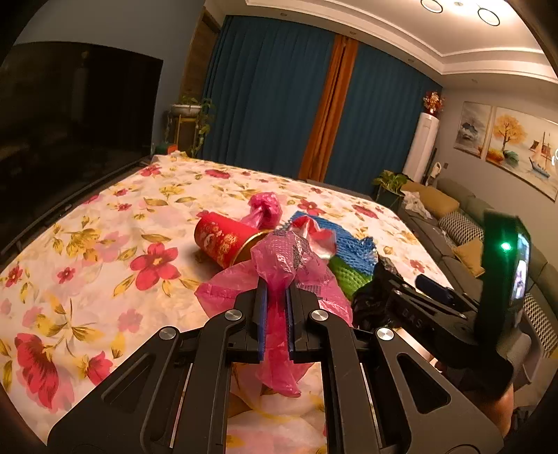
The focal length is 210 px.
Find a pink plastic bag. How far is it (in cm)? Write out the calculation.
Location: (266, 212)
Endpoints: (248, 204), (280, 217)
Apparent size = √((280 - 248)² + (217 - 204)²) = 35 px
Real size ≈ 5.9 cm
Distance = focal length × real size / apparent size = 210 × 5.9 / 35 = 35.4 cm
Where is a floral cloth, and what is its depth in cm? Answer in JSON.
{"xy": [117, 271], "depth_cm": 20.6}
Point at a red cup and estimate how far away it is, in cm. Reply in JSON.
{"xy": [227, 240], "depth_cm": 23.5}
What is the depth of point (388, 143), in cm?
285.2
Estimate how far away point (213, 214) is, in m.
0.276
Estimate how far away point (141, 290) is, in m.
0.197
